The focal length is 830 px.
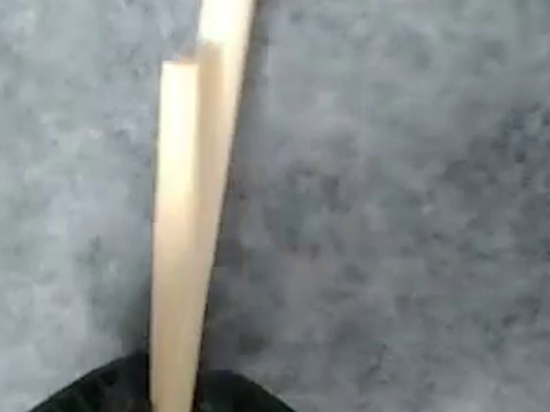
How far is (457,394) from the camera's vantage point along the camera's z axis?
11.6cm

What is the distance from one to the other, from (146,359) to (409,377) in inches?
1.43

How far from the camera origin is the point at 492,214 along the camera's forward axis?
106 millimetres

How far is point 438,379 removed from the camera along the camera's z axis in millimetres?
115

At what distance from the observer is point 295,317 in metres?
0.110

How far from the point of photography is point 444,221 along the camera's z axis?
10.6 cm

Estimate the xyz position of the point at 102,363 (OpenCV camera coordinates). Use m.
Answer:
(-0.024, 0.021, 0.111)

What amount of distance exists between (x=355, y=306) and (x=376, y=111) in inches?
1.04

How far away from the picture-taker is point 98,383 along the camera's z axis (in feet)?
0.352

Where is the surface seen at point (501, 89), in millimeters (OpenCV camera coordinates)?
(26, -14, 100)

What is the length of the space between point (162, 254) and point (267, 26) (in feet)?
0.100

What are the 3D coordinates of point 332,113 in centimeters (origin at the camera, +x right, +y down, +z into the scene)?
(0.7, -1.1, 10.0)

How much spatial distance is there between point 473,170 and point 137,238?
0.043 meters

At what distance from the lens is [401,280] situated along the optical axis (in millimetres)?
109

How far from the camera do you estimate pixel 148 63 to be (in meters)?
0.096

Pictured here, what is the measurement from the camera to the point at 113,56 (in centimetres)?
9.6
